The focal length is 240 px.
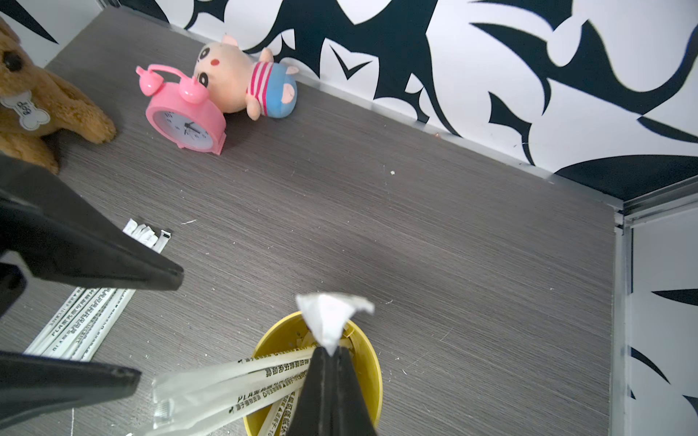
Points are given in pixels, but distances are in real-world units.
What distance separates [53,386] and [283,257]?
30.0cm

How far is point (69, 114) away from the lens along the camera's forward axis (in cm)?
38.4

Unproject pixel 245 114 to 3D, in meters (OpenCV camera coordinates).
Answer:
(-0.173, -0.187, 0.465)

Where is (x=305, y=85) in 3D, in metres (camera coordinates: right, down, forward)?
(-0.062, -0.251, 0.492)

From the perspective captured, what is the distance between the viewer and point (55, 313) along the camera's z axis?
1.152 ft

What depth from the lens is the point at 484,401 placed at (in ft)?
1.096

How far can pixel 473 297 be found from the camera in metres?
0.377

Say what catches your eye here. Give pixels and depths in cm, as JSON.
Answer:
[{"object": "small pig toy", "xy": [244, 80], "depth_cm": 39.3}, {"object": "pink alarm clock", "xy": [185, 120], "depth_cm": 37.5}]

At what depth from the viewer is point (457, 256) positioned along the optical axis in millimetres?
396

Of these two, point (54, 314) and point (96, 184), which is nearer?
point (54, 314)

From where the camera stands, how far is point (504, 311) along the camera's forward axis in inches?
14.66

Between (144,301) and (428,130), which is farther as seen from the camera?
(428,130)

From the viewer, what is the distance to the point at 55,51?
1.669ft

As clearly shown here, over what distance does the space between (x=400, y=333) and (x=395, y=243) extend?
4.97 inches

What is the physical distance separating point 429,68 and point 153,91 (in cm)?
41.5

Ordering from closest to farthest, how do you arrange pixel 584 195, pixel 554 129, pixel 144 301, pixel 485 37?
pixel 485 37, pixel 144 301, pixel 554 129, pixel 584 195

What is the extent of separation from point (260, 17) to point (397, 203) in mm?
405

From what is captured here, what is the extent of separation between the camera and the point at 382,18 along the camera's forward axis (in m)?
0.371
